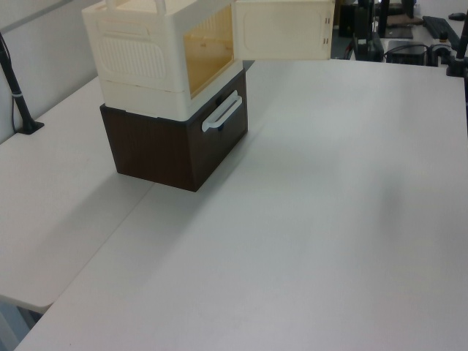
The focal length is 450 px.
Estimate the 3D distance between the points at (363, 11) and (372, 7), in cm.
5.1
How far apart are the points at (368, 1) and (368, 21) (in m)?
0.041
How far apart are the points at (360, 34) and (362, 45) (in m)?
0.035
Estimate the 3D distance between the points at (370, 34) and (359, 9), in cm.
14.2
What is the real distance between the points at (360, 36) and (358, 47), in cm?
4.2
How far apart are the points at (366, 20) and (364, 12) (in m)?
0.017
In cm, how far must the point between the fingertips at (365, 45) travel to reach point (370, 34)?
4.5
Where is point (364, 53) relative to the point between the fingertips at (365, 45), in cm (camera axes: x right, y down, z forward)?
-1.3, 2.7, -3.9
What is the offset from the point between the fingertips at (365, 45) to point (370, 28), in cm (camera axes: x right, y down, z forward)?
1.7, -4.4, 1.7
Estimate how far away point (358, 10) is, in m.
0.915
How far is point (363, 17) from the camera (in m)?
0.918
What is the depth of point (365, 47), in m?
0.971
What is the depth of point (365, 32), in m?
0.930
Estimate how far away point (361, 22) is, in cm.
92.3
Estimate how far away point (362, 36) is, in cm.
94.0
